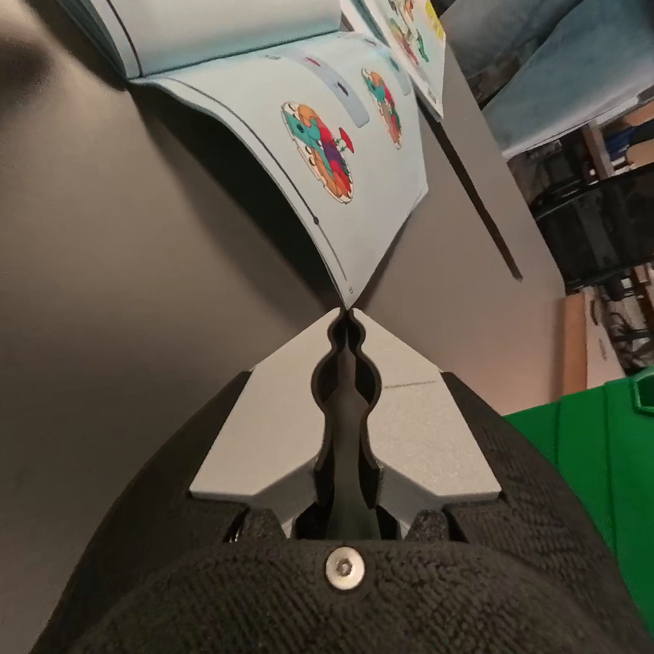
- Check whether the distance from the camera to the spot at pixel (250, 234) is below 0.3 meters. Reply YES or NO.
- YES
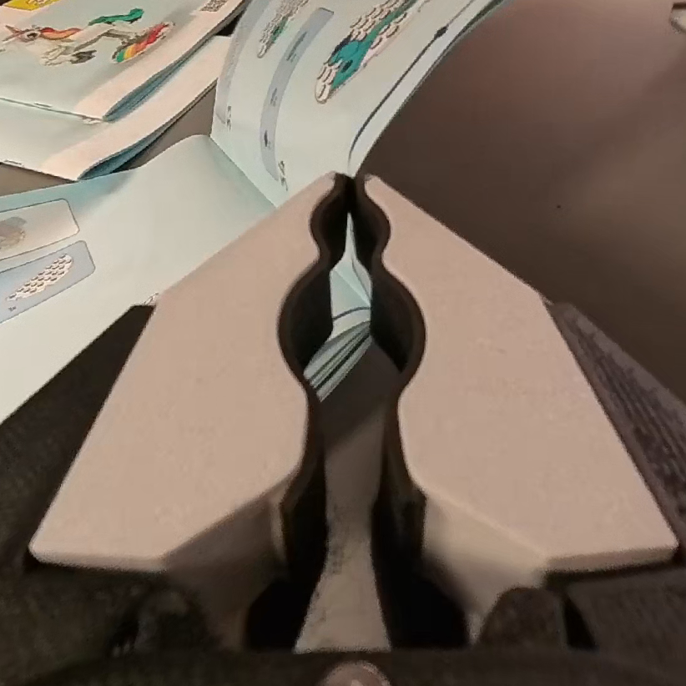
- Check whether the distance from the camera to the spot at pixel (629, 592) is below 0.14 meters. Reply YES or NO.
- YES
